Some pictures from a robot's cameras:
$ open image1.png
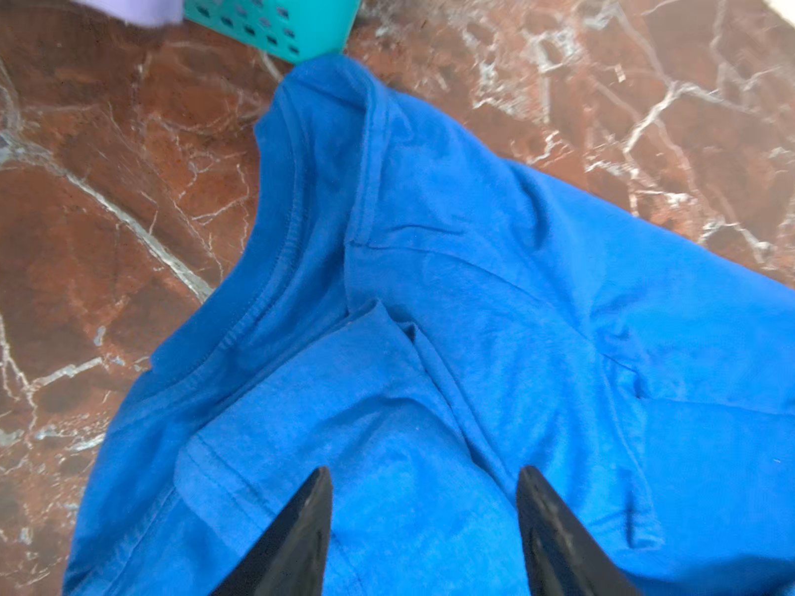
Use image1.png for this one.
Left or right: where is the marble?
right
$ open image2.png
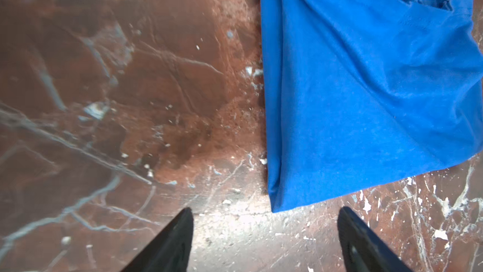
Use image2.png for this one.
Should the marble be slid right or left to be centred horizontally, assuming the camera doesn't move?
right
